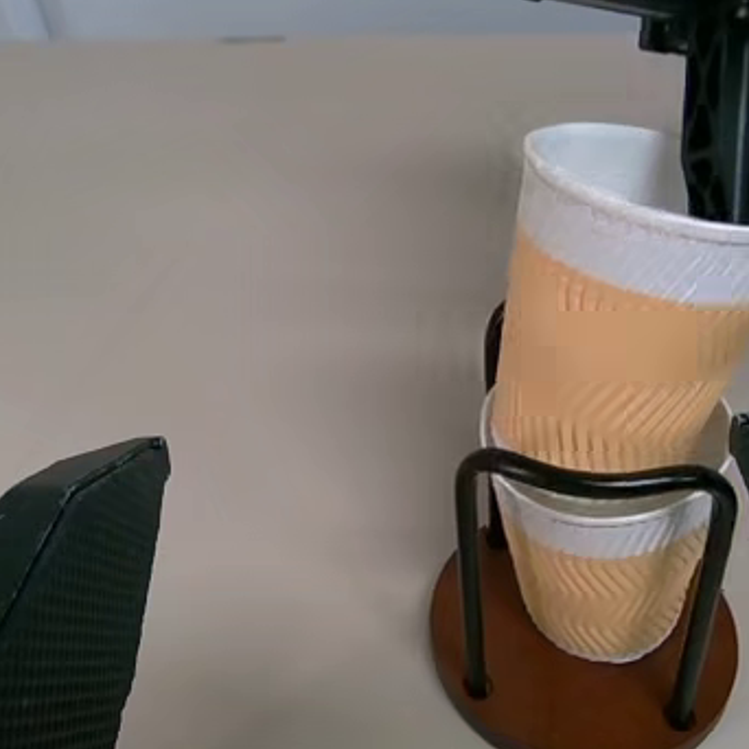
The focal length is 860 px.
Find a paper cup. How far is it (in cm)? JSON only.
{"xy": [636, 296], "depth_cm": 18.9}
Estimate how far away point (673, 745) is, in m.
0.248
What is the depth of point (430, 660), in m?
0.284
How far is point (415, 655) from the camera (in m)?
0.285
